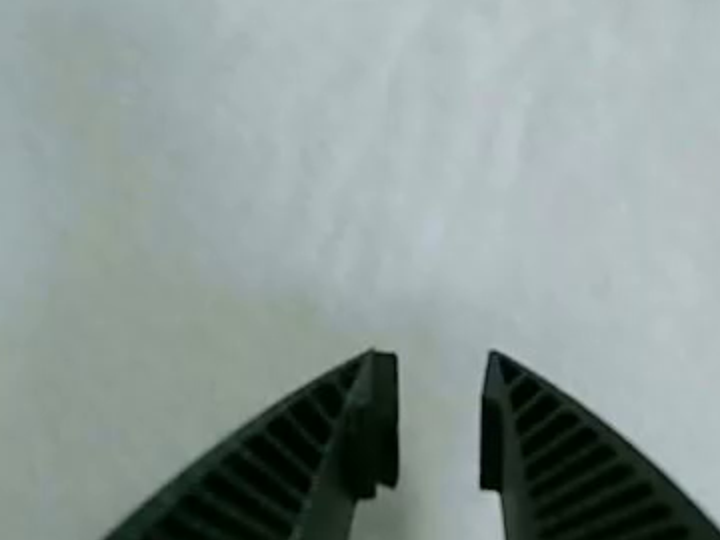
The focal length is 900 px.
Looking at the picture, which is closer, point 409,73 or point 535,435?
point 535,435

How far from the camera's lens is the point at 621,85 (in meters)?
0.16

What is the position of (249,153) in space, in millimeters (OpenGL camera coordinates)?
(-21, 22, -172)

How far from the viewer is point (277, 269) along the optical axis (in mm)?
165

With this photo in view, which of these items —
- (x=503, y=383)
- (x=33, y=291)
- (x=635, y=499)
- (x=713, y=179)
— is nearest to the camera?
(x=635, y=499)

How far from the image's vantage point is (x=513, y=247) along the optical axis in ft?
0.51

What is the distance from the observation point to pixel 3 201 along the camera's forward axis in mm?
183

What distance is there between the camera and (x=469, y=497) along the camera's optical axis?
0.15m

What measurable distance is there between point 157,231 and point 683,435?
0.10 metres

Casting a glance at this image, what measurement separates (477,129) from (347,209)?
2.8 centimetres

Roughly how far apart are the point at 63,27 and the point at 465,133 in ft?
0.28

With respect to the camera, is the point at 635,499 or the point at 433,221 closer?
the point at 635,499

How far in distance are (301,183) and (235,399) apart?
0.04m

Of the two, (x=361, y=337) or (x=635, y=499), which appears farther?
(x=361, y=337)

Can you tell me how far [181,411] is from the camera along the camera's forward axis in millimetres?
164

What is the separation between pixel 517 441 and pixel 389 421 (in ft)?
0.09

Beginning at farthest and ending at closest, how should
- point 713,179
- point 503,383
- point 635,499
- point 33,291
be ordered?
1. point 33,291
2. point 713,179
3. point 503,383
4. point 635,499

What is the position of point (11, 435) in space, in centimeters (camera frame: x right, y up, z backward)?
(-6.3, -3.0, -17.1)

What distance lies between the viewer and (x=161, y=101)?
0.18m

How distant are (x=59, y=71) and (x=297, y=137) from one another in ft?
0.17

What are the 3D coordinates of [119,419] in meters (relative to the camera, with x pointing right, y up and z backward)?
(-0.043, -0.026, -0.166)

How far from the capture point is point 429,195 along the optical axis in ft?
0.53

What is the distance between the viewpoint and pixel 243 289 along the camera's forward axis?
16.6 centimetres
